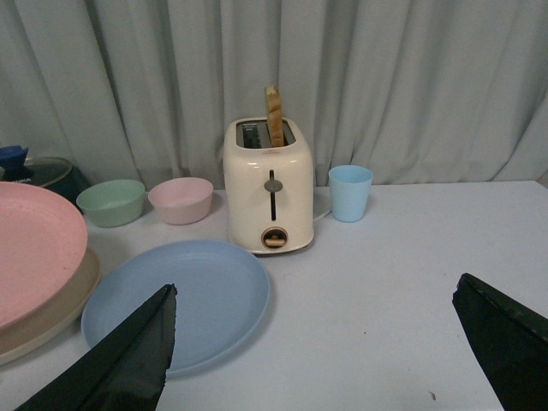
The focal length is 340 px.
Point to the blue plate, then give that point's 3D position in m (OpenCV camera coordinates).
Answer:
[210,300], at (-0.085, 0.120, 0.452)

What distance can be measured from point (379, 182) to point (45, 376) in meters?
0.637

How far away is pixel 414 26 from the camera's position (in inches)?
21.72

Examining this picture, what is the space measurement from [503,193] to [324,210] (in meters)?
0.375

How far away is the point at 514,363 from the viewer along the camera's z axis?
0.078m

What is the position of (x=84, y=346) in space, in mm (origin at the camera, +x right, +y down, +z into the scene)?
(-223, 161, 397)

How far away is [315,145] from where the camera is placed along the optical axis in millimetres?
663

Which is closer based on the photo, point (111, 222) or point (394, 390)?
point (394, 390)

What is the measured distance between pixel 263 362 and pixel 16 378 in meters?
0.266

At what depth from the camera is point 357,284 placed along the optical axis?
0.477 metres

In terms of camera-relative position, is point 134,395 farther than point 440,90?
No

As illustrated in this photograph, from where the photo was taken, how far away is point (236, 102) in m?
0.613

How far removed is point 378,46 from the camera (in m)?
0.561

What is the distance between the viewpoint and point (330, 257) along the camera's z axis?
1.742 feet

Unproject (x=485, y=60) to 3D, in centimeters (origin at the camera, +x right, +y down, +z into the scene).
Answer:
(36.6, -25.9, 58.5)

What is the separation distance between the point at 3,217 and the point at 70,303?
14.5 cm

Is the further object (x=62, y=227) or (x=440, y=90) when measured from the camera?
(x=440, y=90)

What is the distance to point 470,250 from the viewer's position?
0.541 m
